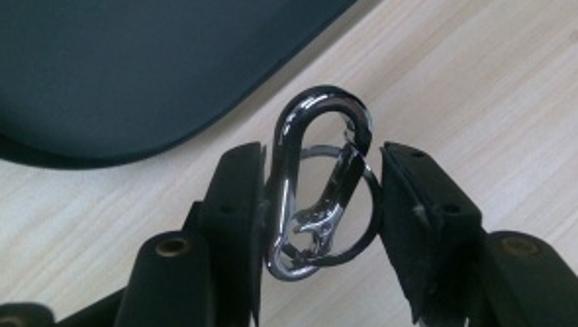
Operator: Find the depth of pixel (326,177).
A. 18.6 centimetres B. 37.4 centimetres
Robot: A. 18.6 centimetres
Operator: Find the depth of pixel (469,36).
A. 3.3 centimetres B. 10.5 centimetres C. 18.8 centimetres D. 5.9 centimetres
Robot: C. 18.8 centimetres
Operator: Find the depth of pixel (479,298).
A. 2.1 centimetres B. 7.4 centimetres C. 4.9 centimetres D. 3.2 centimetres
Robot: B. 7.4 centimetres
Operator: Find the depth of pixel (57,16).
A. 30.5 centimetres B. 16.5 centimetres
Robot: B. 16.5 centimetres
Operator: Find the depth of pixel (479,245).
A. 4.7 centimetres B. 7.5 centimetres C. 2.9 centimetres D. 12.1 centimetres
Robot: B. 7.5 centimetres
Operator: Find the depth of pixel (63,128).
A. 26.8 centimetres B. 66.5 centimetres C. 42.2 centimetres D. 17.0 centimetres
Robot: D. 17.0 centimetres
